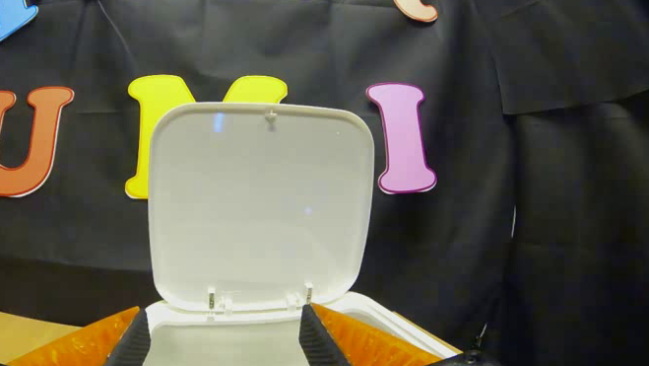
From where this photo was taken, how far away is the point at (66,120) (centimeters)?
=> around 48.5 cm
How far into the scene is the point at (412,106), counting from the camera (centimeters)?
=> around 75.2 cm
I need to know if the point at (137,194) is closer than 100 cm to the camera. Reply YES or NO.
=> YES
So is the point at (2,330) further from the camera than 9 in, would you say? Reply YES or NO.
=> YES
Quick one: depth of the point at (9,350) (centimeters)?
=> around 26.2 cm
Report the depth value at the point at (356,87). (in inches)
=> around 29.8 in
